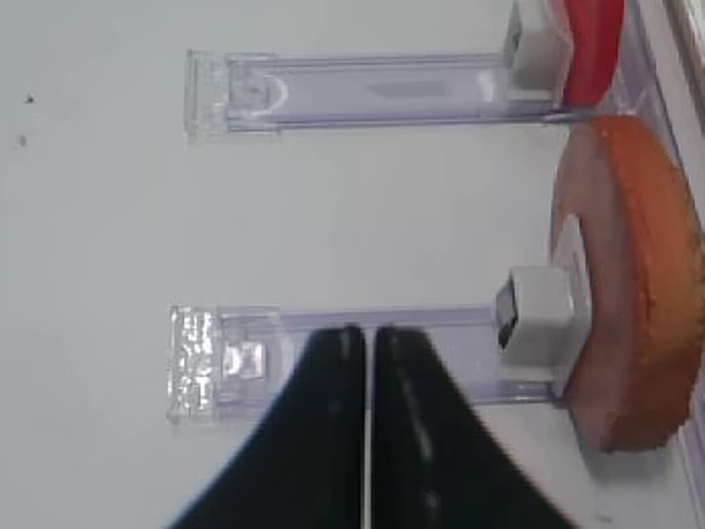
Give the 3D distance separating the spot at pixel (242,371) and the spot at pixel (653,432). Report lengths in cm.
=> 13.9
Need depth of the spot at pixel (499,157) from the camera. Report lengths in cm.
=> 38.9
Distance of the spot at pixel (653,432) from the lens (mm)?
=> 282
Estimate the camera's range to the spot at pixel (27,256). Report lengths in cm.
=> 37.8
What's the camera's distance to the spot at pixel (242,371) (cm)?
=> 35.0
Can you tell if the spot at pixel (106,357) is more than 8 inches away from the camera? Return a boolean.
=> true
